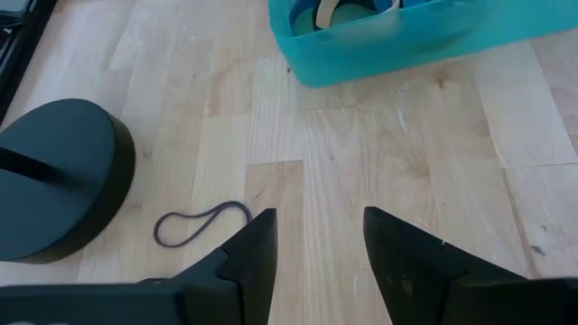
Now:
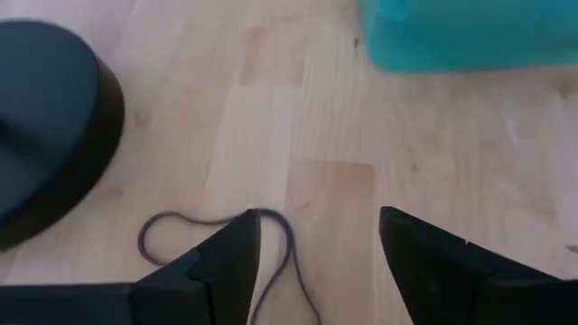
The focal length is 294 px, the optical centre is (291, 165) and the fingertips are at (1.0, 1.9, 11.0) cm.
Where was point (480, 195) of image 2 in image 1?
[377, 170]
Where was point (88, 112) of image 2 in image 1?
[111, 157]
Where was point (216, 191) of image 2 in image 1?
[200, 194]
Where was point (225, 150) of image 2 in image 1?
[203, 165]
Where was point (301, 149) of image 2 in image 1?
[253, 156]
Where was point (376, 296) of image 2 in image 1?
[307, 261]
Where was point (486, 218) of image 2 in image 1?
[381, 185]
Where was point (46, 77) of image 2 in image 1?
[81, 138]
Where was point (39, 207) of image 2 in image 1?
[90, 222]
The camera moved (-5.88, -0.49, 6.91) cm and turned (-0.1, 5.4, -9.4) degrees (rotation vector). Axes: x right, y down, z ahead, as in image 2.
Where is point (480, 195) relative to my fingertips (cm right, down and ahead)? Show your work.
In image 1: (377, 170)
Lens distortion: small
Without the rotation = (377, 170) rotated by (0.1, -5.4, 9.4) degrees = (346, 181)
Shift in x = 346 − 480 = -134 px
Pixels from centre = 346 − 291 = 55 px
Depth = (focal length × move right − pixels from centre × move ahead) / shift = (294 × (-5.88) − 55 × 6.91) / (-134) = (-1728.72 − 380.05) / (-134) = -2108.77 / (-134) = 15.7 cm
Right of the camera = (x − centre x) × depth / focal length = (480 − 291) × 15.7 / 294 = 10.1 cm
Down from the camera = (y − centre y) × depth / focal length = (195 − 165) × 15.7 / 294 = 1.6 cm
From the fingertips = (right, down, depth) − fingertips = (10.1, 1.6, 15.7) − (1.0, 1.9, 11.0) = (9.1, -0.3, 4.7) cm
Between the fingers? no
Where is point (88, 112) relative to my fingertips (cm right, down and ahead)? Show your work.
In image 1: (111, 157)
Lens distortion: small, but the point shifts too little to triangulate reliably
Depth ≈ 15.9 cm
Right of the camera = (x − centre x) × depth / focal length = (88 − 291) × 15.9 / 294 = -11.0 cm
Down from the camera = (y − centre y) × depth / focal length = (112 − 165) × 15.9 / 294 = -2.9 cm
From the fingertips = (right, down, depth) − fingertips = (-11.0, -2.9, 15.9) − (1.0, 1.9, 11.0) = (-12.0, -4.8, 4.9) cm
Between the fingers? no
